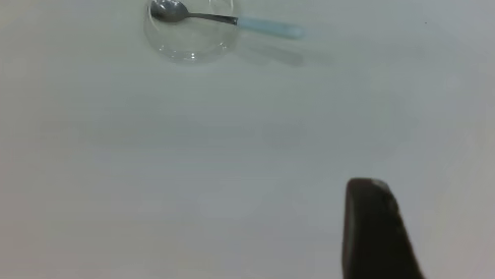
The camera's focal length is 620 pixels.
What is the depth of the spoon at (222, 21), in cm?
55.1
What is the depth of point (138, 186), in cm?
47.6
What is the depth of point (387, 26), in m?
0.545
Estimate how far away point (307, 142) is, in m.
0.494
